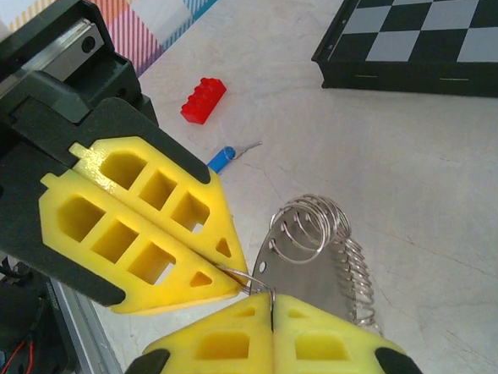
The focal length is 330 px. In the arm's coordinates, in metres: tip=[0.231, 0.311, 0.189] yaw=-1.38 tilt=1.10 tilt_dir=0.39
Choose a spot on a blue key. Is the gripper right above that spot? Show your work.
Blue key: at (221, 158)
Where the gripper would land: (369, 373)
Offset right in the image ≈ -0.125 m
Offset up in the image ≈ 0.222 m
Image right, in the arm's axes = (cos(yaw), sin(yaw)) = (cos(-1.38), sin(-1.38)) = (0.190, -0.982)
Image up, in the arm's axes = (-sin(yaw), cos(yaw)) = (0.982, 0.190)
Move = offset right × image right + offset up × image up = -0.125 × (0.190, -0.982) + 0.222 × (0.982, 0.190) = (0.194, 0.165) m
Target = tip + move = (0.231, 0.311) + (0.194, 0.165) = (0.425, 0.476) m
Distance to move = √(0.194² + 0.165²) = 0.255 m
Lined up (within 0.02 m)? 0.255 ≥ 0.02, so no
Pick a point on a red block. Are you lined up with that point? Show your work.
Red block: at (203, 100)
Where the gripper would land: (369, 373)
Offset right in the image ≈ -0.154 m
Offset up in the image ≈ 0.321 m
Image right, in the arm's axes = (cos(yaw), sin(yaw)) = (cos(-1.38), sin(-1.38)) = (0.190, -0.982)
Image up, in the arm's axes = (-sin(yaw), cos(yaw)) = (0.982, 0.190)
Move = offset right × image right + offset up × image up = -0.154 × (0.190, -0.982) + 0.321 × (0.982, 0.190) = (0.286, 0.212) m
Target = tip + move = (0.231, 0.311) + (0.286, 0.212) = (0.517, 0.523) m
Distance to move = √(0.286² + 0.212²) = 0.356 m
Lined up (within 0.02 m)? 0.356 ≥ 0.02, so no
